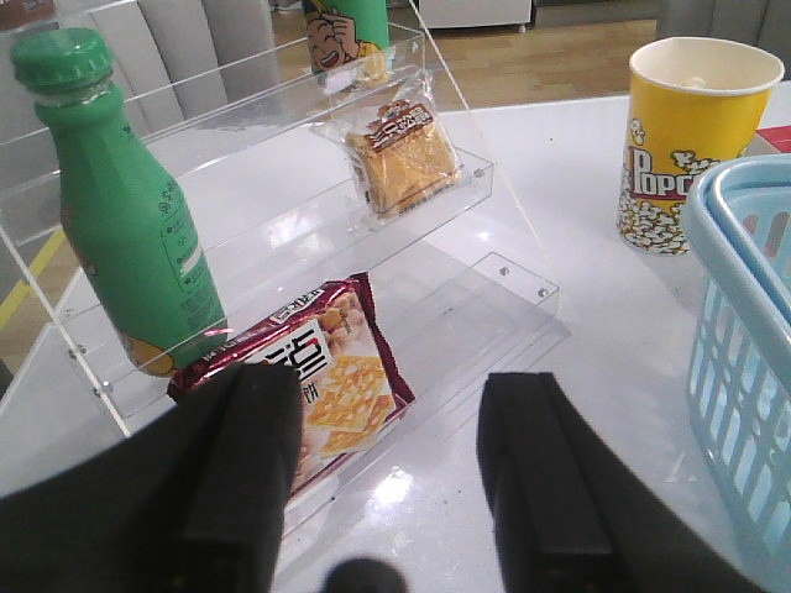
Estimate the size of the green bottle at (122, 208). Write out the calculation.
Real size ≈ 19.5 cm
Endpoints: (35, 34), (196, 357)
Size in the image = √((196 − 35)² + (357 − 34)²) = 361 px
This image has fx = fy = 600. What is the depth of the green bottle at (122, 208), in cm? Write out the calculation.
Distance from the camera = focal length × real size / size in the image = 600 × 19.5 / 361 = 32.4 cm
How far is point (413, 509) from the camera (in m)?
0.418
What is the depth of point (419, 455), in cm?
45.0
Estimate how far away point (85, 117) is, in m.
0.292
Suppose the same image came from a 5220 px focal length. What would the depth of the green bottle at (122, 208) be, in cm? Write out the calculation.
Distance from the camera = focal length × real size / size in the image = 5220 × 19.5 / 361 = 282.0 cm
